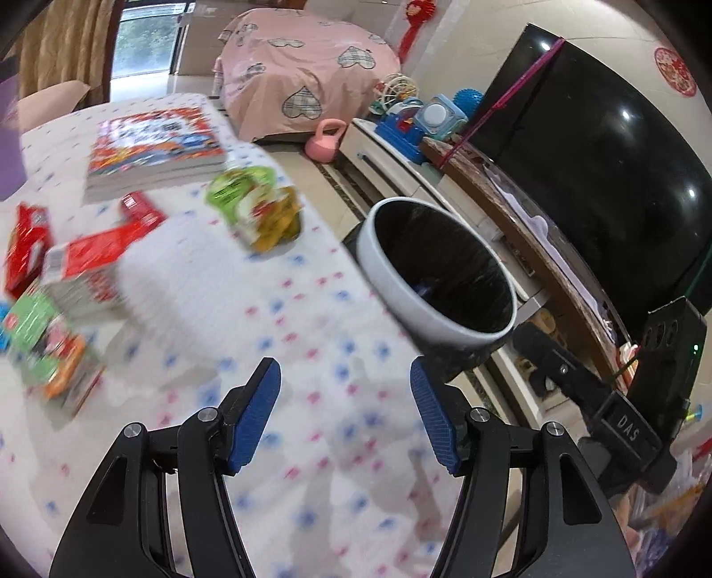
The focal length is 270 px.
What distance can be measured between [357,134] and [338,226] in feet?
1.740

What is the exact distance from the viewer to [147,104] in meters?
0.323

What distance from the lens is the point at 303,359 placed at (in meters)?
0.185

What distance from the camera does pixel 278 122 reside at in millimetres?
1137

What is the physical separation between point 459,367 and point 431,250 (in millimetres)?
194

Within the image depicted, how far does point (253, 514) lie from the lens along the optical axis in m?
0.109

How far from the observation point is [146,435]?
0.196 feet

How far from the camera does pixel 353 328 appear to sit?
0.700 ft

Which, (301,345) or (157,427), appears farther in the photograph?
(301,345)

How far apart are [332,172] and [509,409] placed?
1.389m

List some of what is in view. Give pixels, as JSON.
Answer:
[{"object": "bin", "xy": [434, 306]}]

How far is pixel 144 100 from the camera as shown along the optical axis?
1.084 feet

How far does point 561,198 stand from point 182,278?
1098 mm

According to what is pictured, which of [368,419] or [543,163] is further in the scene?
[543,163]

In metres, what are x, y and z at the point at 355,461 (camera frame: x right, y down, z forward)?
(0.008, 0.108, 0.151)

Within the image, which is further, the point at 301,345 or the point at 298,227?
the point at 298,227

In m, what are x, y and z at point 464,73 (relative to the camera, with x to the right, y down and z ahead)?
(0.631, -1.131, 0.974)

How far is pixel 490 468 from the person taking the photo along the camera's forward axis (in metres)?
0.051
